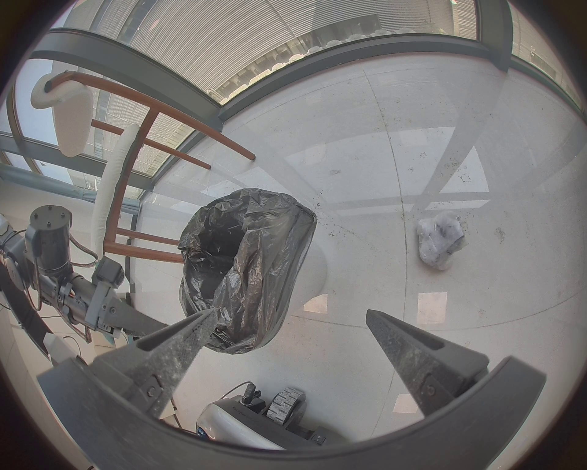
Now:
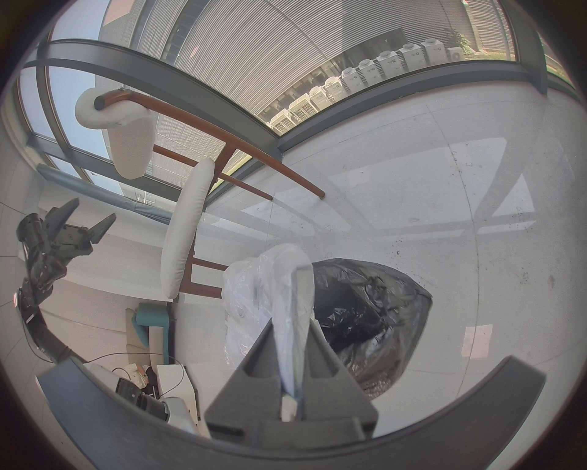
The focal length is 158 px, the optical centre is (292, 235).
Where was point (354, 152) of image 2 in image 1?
[286, 115]
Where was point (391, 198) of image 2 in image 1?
[315, 154]
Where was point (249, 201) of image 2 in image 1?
[190, 174]
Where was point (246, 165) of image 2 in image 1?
[189, 137]
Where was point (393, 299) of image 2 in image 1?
[264, 219]
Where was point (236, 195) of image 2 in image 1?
[180, 169]
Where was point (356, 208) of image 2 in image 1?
[282, 167]
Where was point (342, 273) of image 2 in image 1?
[227, 204]
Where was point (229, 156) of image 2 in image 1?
[152, 120]
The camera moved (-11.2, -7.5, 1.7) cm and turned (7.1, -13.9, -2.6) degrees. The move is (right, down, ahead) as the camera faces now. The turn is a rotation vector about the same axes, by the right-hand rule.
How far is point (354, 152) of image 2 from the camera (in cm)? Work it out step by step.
In image 1: (286, 115)
Lens distortion: too large to triangulate
Depth by eye ≈ 56.2 cm
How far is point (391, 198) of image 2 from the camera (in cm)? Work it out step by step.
In image 1: (315, 154)
Lens distortion: too large to triangulate
Depth by eye ≈ 43.1 cm
